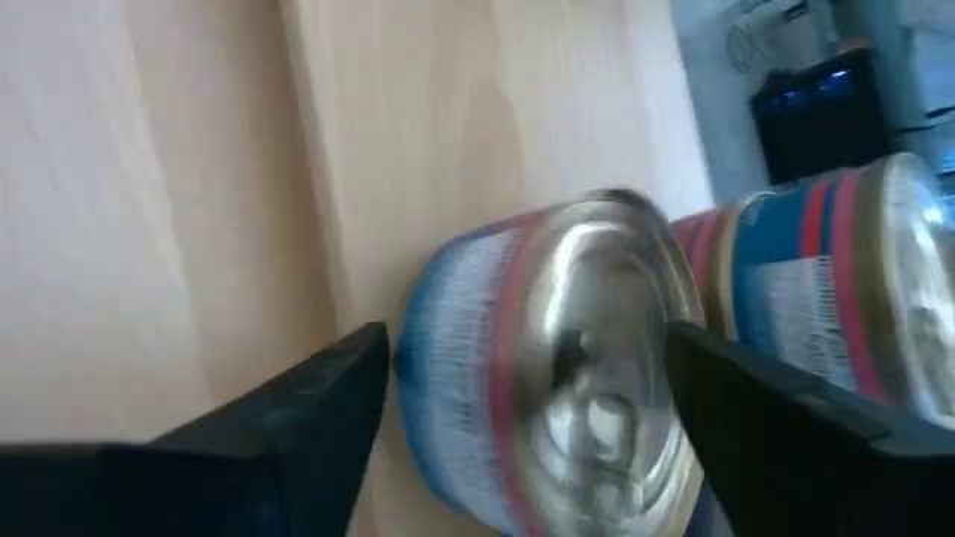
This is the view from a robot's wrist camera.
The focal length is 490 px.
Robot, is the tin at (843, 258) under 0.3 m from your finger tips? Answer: Yes
